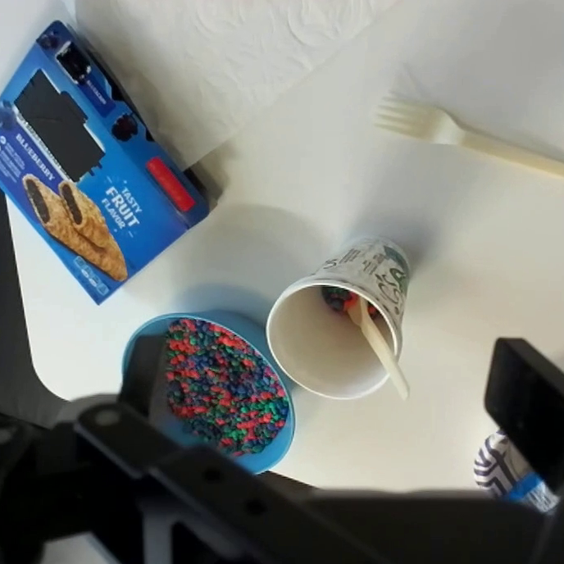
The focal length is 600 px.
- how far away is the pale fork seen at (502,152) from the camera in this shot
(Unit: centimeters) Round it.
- That's 41 centimeters.
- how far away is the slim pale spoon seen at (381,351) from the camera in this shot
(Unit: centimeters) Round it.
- That's 39 centimeters.
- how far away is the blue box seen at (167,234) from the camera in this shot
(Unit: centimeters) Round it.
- That's 52 centimeters.
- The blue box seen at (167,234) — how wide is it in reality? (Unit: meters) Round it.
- Maybe 0.20 meters.
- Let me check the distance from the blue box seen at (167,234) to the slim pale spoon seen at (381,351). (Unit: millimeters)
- I'd say 216 millimeters.
